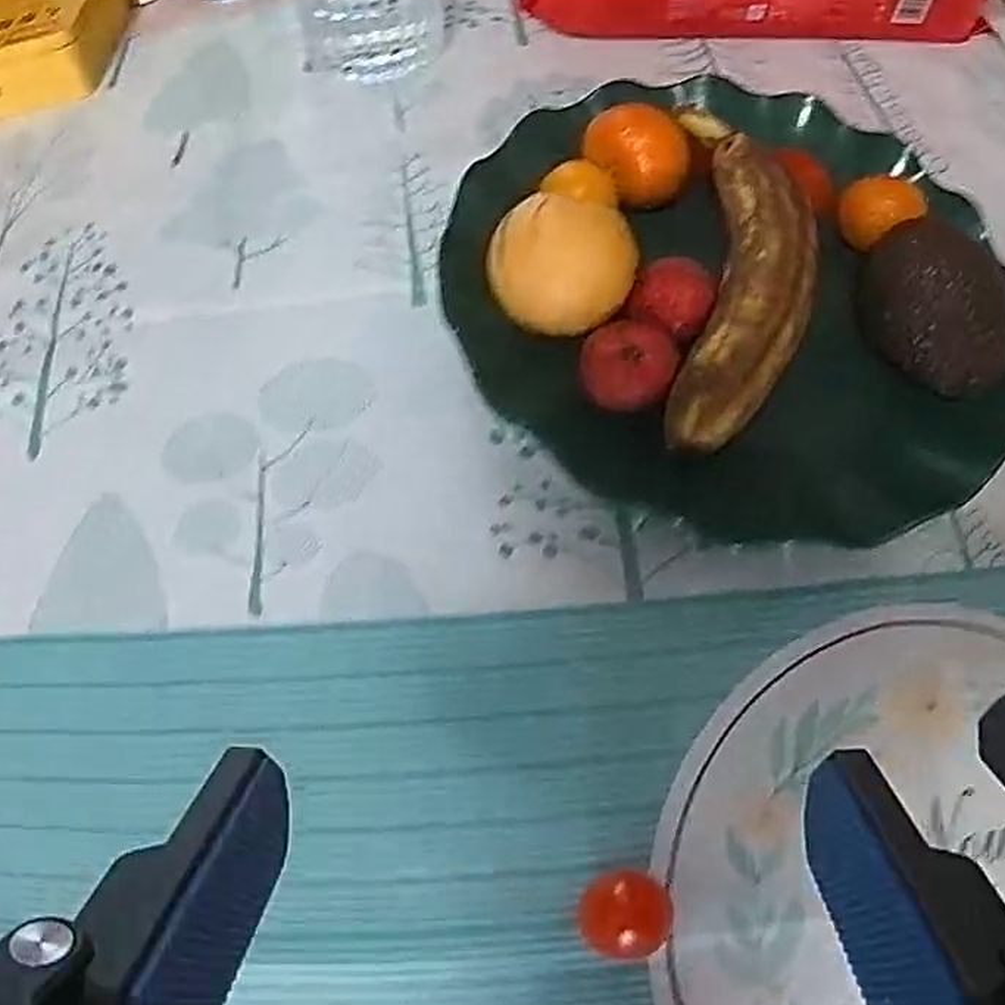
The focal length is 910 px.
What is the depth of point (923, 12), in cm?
43.5
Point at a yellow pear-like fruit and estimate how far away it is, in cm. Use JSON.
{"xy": [559, 264], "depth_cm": 30.6}
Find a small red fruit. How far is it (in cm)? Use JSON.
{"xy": [626, 362], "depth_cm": 30.9}
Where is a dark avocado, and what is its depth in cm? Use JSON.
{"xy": [936, 303], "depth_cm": 29.9}
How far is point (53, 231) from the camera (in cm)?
38.0
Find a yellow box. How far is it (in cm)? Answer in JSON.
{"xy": [21, 44], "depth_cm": 38.6}
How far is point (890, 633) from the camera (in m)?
0.300
